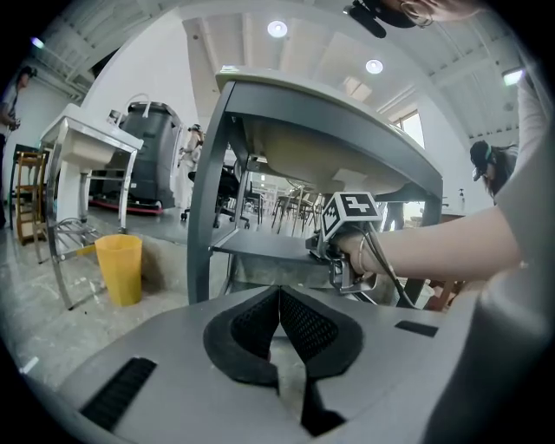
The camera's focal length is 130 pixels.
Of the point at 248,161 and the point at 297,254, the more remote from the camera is the point at 248,161.
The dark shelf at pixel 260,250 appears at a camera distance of 0.32 m.
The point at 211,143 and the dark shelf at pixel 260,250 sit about 0.25 m from each other.
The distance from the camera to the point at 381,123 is 0.20 m.
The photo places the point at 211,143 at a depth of 0.17 m.
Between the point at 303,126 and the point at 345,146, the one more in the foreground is the point at 303,126.
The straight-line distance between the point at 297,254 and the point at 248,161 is 0.43 m.
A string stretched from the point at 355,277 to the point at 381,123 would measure 0.33 m.
